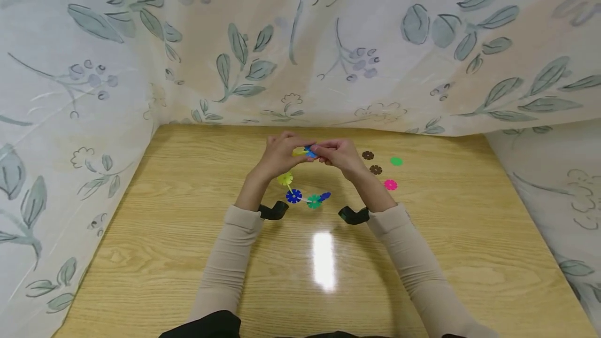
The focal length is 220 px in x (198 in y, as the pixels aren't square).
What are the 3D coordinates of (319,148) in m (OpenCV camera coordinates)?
(0.042, -0.045, 0.438)

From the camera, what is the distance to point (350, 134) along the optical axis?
68.1cm

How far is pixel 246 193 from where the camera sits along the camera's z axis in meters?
0.377

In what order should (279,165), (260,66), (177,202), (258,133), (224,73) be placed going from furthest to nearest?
(258,133), (177,202), (224,73), (260,66), (279,165)

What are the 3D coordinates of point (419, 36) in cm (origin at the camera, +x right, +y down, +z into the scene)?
(20.9, -25.5, 38.2)

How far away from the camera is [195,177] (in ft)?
1.901

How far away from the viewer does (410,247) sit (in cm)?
35.8

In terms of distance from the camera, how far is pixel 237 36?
40.4cm

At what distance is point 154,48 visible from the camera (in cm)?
46.7

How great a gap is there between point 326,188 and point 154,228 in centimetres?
42.3

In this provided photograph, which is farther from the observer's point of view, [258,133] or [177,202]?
[258,133]

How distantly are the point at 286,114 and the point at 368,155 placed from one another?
26.3cm

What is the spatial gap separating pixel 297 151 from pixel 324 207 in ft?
0.589

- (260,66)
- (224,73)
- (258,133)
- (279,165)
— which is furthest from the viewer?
(258,133)

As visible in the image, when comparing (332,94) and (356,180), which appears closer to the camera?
(356,180)

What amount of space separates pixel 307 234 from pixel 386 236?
18.5cm

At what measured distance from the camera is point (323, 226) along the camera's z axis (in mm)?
515

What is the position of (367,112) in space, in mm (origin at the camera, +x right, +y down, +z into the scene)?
(170, -154, 543)

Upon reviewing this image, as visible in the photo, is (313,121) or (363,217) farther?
(313,121)

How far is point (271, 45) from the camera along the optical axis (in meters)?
0.398

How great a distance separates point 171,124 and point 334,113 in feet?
1.687

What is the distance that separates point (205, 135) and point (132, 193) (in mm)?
254

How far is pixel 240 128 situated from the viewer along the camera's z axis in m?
0.693
